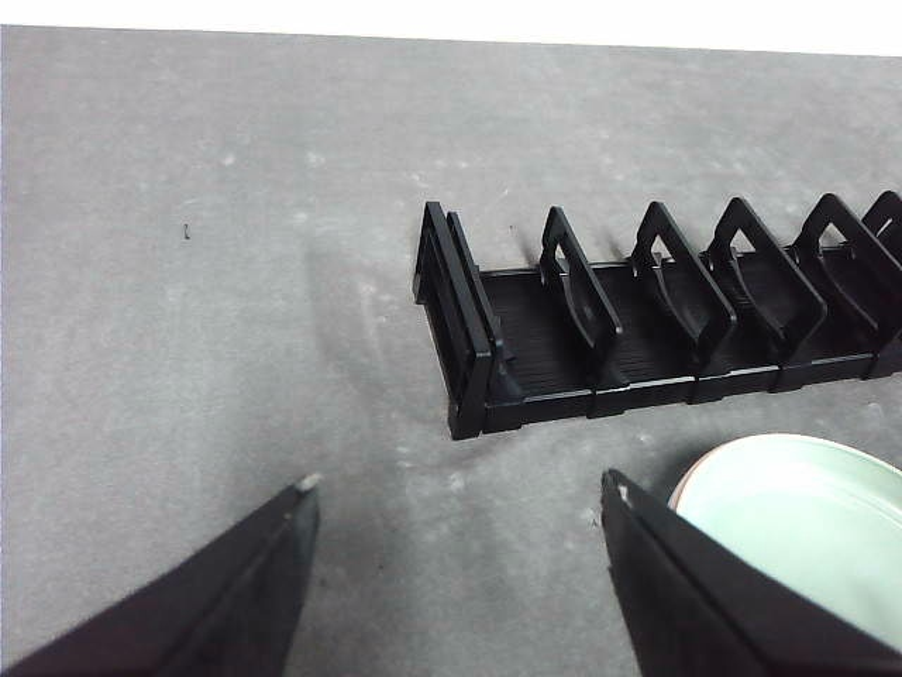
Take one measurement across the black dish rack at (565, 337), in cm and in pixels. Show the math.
True size ≈ 13.0 cm
Edges: (656, 201), (660, 404)
Size in pixels = √((660 − 656)² + (404 − 201)²) = 203 px
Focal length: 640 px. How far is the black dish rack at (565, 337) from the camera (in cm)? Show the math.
Depth = focal length × true size / size in pixels = 640 × 13.0 / 203 = 41.0 cm
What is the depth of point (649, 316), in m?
0.433
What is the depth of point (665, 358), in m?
0.410
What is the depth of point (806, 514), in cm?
37.2
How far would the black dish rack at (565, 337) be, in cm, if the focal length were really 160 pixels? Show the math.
Depth = focal length × true size / size in pixels = 160 × 13.0 / 203 = 10.2 cm
